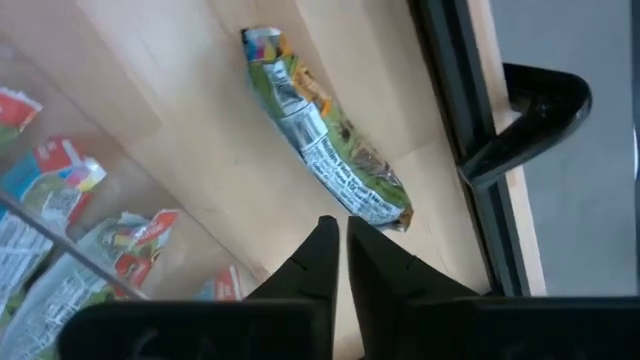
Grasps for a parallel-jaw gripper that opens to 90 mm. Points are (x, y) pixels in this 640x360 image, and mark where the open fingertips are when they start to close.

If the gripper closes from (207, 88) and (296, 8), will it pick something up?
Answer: No

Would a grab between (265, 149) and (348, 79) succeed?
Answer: Yes

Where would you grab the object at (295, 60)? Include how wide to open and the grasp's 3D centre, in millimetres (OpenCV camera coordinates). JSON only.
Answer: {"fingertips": [[286, 170], [363, 104]], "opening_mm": 55, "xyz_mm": [3, -21, 177]}

